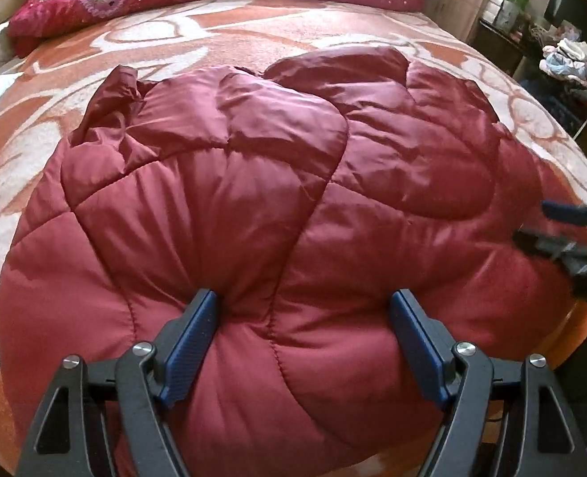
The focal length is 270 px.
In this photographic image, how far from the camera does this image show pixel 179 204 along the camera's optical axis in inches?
4.84

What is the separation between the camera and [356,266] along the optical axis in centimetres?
11.5

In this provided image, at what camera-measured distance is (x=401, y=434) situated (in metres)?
0.087

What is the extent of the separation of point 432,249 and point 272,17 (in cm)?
73.2

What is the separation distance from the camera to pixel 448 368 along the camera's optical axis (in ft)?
0.213

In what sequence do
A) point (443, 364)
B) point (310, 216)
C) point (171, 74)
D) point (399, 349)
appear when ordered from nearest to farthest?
1. point (443, 364)
2. point (399, 349)
3. point (310, 216)
4. point (171, 74)

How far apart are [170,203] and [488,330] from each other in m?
0.166

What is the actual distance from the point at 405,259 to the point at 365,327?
3.5 centimetres

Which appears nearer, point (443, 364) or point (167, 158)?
point (443, 364)

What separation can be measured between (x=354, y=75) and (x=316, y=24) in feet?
1.734

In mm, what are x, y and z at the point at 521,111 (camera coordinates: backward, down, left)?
(-431, -294, -543)

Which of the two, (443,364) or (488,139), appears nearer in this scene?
(443,364)

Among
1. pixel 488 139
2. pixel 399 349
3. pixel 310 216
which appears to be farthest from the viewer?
pixel 488 139

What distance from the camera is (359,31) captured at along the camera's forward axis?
1.795ft

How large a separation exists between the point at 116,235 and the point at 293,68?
0.191 metres

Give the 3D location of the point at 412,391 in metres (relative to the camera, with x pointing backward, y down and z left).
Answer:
(-0.091, 0.062, -0.047)

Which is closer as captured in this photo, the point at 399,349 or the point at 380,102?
the point at 399,349

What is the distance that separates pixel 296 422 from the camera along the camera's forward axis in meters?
0.088

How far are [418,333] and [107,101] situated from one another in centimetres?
24.1

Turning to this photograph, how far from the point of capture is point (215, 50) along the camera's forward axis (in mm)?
407

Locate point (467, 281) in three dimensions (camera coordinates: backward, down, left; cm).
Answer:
(-11.5, 2.3, -8.5)

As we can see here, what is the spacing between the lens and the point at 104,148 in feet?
0.440

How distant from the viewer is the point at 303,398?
93 millimetres
